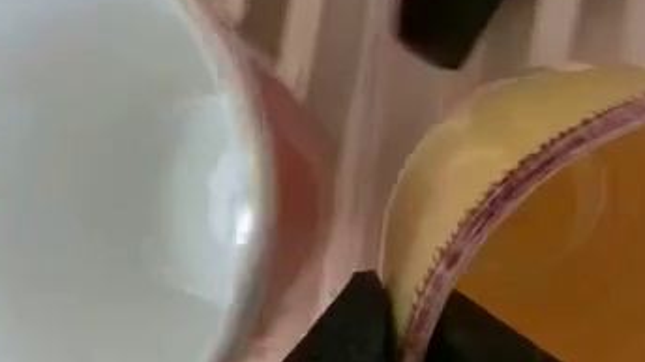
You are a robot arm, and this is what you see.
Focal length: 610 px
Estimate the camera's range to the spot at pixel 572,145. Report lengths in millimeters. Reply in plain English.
The camera is separated from the spot at pixel 572,145 by 75 millimeters.
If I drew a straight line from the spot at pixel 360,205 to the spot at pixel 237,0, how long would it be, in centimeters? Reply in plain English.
As the crow flies, the spot at pixel 360,205 to the spot at pixel 237,0 is 9.8 centimeters.
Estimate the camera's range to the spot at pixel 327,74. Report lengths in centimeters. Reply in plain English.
From the viewpoint of this photo, the spot at pixel 327,74 is 24.0 centimeters away.
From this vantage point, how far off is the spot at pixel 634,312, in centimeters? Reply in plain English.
The depth of the spot at pixel 634,312 is 13.0 centimeters.
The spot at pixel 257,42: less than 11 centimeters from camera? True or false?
False.
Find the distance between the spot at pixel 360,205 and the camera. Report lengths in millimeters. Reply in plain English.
From the lens, the spot at pixel 360,205 is about 229 millimeters away.
